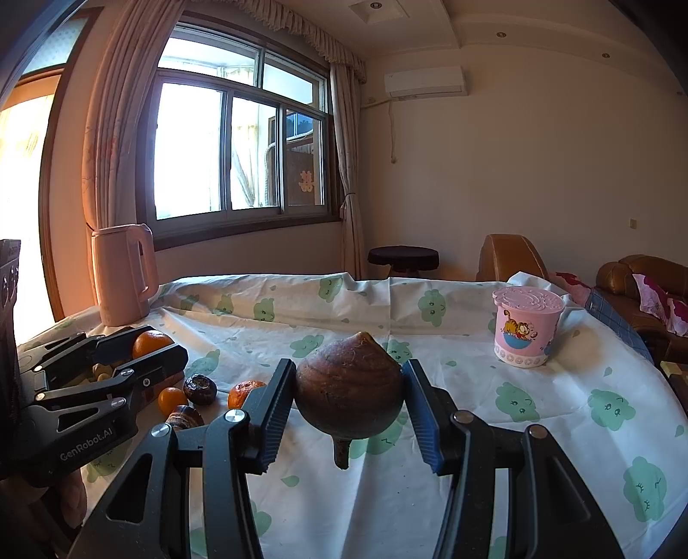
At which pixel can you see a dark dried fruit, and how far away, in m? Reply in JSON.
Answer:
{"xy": [200, 388], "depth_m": 0.233}

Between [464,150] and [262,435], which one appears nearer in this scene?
[262,435]

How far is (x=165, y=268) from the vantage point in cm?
112.5

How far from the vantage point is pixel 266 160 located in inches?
68.28

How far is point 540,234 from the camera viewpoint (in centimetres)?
182.2

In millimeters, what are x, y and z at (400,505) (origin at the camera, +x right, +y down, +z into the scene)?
(36, 142, 136)

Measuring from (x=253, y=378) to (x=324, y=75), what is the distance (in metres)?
2.73

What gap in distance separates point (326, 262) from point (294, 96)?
5.272 ft

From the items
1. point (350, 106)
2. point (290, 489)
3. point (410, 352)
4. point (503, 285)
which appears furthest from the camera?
point (350, 106)

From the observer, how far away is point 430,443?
7.1 cm

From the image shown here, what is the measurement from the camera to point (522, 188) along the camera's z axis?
70.59 inches

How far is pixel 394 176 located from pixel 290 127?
1095mm

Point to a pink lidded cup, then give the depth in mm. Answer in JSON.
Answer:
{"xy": [526, 327], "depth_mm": 259}

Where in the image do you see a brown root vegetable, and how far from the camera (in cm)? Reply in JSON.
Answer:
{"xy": [348, 386], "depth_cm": 9.3}

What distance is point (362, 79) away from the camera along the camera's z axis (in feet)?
6.91

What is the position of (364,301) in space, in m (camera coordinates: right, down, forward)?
(0.028, 0.009, 0.420)

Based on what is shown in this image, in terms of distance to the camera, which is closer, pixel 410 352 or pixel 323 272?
pixel 410 352

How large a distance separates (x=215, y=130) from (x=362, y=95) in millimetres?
1731

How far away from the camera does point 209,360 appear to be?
317 millimetres

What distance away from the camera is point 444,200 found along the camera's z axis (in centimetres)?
220.1
